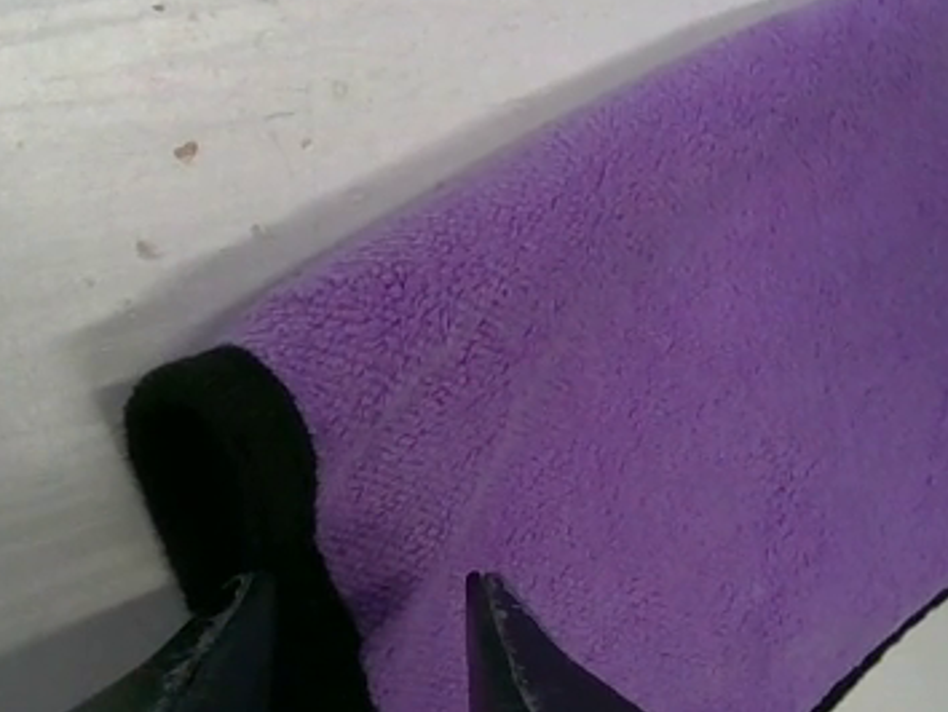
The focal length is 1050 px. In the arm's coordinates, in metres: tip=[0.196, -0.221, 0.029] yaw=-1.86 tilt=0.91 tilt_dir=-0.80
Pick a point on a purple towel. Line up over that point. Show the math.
Purple towel: pixel (724, 368)
Spot straight below the gripper: (332, 571)
Offset right in the picture ~ 0.091 m
Offset up in the picture ~ 0.030 m
Picture right, in the arm's axes = (cos(yaw), sin(yaw)) = (cos(-1.86), sin(-1.86)) = (-0.285, -0.958)
Picture up, in the arm's axes = (-sin(yaw), cos(yaw)) = (0.958, -0.285)
Move = offset right * picture right + offset up * picture up = 0.091 * (-0.285, -0.958) + 0.030 * (0.958, -0.285) = (0.003, -0.096) m
New position = tip + move = (0.196, -0.221) + (0.003, -0.096) = (0.199, -0.317) m
Distance to move = sqrt(0.003**2 + (-0.096)**2) = 0.096 m
Lined up to begin with (within 0.02 m)? 0.096 >= 0.02, so no
